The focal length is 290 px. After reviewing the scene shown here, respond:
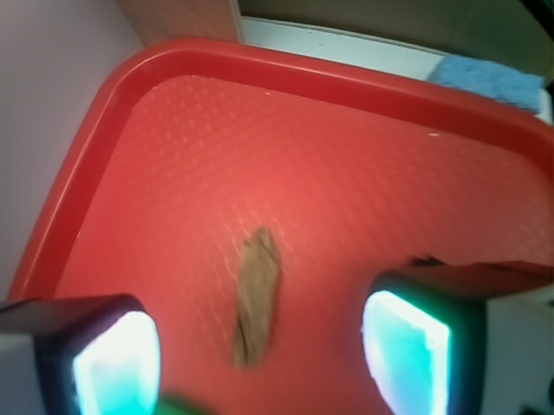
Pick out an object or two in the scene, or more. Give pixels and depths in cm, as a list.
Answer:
- chip [259,295]: 13.6 cm

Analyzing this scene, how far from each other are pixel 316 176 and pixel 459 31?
0.130 metres

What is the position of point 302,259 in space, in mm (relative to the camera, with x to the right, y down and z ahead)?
(14, 27, 152)

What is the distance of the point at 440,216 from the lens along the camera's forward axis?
154 mm

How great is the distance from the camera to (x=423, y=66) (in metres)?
0.182

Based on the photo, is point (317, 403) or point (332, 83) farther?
point (332, 83)

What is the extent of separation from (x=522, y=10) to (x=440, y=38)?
0.049 metres

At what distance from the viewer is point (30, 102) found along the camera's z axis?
14.1 cm

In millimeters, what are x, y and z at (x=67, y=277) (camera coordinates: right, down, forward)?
(-125, 41, 159)

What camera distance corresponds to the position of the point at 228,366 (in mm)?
141

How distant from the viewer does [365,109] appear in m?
0.171

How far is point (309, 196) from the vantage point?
161 mm

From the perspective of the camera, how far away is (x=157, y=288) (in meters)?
0.153

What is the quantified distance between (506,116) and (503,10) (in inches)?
2.45

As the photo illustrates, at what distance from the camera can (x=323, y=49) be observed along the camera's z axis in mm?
188

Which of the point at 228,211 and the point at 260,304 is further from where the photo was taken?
the point at 228,211

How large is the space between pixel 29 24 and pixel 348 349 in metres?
0.232
